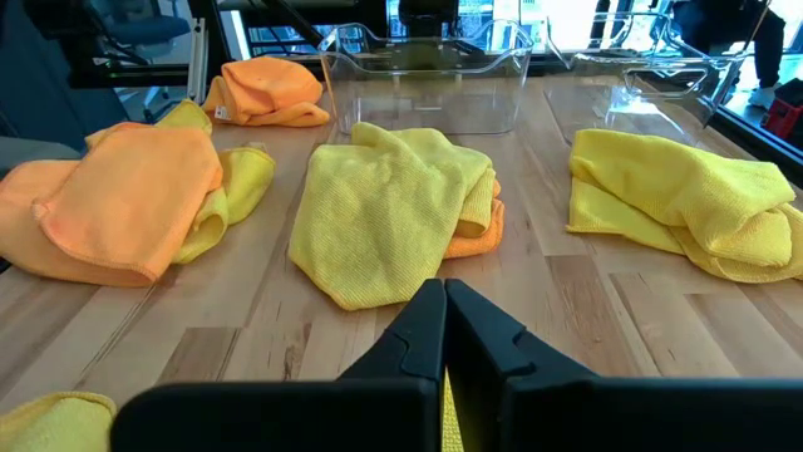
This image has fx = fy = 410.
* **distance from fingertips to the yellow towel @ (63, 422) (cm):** 22.4
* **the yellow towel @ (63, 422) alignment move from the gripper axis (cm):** 18.6 left, 10.8 down
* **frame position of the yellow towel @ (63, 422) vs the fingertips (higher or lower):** lower
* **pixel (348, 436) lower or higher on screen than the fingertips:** lower
